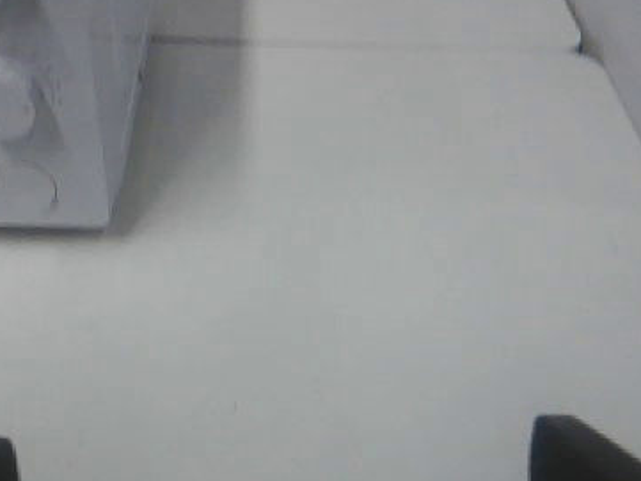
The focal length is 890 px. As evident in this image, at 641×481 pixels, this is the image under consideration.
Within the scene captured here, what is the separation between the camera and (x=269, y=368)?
1.535 feet

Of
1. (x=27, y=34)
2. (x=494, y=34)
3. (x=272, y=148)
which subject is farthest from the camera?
(x=494, y=34)

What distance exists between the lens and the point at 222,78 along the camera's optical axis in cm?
66.7

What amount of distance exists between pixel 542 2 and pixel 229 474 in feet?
1.799

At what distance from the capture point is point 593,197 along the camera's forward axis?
23.67 inches

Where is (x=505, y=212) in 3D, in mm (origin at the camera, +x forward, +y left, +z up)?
(583, -118, 18)

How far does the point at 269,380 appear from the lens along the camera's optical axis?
46.1 cm

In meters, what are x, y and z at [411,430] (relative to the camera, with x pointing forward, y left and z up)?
(0.448, -0.045, -0.095)

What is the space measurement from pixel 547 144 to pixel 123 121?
0.296 metres

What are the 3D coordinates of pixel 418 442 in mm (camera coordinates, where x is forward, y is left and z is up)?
(443, -48, -100)

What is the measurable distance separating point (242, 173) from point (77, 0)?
18.8 cm

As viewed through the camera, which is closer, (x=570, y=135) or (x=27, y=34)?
(x=27, y=34)

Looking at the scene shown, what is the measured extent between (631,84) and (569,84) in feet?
0.157

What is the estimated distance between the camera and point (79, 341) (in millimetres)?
468

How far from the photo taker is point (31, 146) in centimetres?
47.8

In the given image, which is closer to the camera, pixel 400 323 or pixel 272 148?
pixel 400 323

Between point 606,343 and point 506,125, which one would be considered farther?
point 506,125

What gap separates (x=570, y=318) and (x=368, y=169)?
16.7 cm

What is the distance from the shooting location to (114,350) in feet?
1.531

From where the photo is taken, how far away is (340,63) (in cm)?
69.9

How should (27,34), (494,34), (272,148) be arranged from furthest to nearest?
(494,34)
(272,148)
(27,34)

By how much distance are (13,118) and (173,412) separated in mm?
171

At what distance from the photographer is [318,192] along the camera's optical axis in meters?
0.579
